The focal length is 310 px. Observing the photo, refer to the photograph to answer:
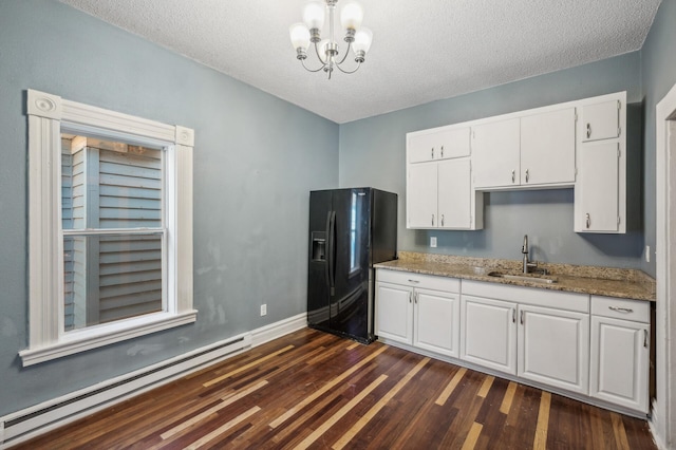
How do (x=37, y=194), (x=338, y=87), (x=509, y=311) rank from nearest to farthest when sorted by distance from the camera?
(x=37, y=194), (x=509, y=311), (x=338, y=87)

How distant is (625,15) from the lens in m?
2.10

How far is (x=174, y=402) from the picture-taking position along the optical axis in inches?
89.7

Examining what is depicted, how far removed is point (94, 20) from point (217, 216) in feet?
5.49

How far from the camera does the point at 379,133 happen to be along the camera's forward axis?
13.6 ft

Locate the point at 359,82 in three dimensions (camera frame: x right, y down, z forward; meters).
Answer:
(0.22, -1.46, 3.16)

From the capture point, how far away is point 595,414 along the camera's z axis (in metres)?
2.16

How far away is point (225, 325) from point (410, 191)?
243 cm

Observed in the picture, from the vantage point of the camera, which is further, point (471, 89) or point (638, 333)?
point (471, 89)

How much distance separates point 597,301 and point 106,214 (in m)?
3.70

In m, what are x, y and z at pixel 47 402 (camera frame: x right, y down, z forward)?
(-1.87, 1.15, 1.98)

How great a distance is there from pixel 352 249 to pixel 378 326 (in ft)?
2.97

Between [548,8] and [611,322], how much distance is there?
2194 millimetres

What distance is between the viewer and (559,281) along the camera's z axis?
2574 mm

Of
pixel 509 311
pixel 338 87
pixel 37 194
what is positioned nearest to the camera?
pixel 37 194

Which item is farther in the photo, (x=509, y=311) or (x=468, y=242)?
(x=468, y=242)

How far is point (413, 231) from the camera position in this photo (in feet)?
12.5

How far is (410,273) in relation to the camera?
3.18 m

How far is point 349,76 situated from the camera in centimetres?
303

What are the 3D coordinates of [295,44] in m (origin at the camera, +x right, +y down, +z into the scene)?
(-0.25, -1.07, 1.82)

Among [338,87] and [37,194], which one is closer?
[37,194]

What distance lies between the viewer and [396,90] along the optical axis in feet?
11.0

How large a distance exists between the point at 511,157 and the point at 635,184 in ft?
3.07
